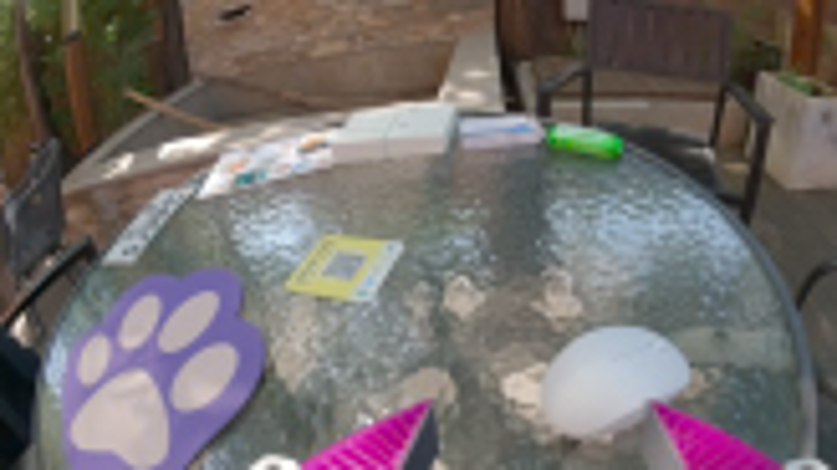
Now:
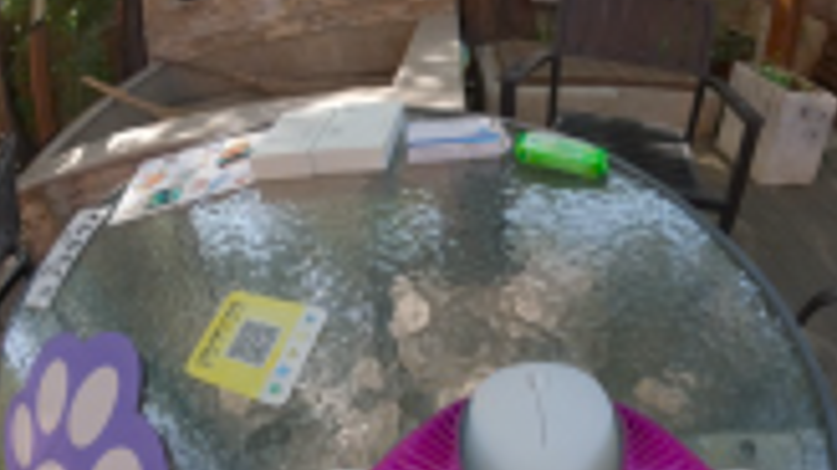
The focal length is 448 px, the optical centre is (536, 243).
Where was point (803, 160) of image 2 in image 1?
[828, 165]
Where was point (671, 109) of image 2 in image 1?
[699, 119]
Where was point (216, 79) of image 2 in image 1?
[261, 95]
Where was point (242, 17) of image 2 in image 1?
[285, 37]
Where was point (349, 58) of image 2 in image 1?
[391, 76]
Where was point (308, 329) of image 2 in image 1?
[388, 254]
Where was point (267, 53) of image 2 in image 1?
[311, 71]
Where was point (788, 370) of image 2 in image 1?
[758, 288]
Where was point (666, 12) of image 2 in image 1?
[686, 26]
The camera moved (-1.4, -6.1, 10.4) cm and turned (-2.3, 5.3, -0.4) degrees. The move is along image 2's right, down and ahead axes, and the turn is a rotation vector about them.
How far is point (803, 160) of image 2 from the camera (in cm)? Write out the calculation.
Same point in image 1: (828, 165)
Lens distortion: too large to triangulate
Estimated depth ≈ 198.2 cm
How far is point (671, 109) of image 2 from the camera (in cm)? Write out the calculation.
Same point in image 1: (699, 119)
Lens distortion: too large to triangulate
Estimated depth ≈ 227.6 cm
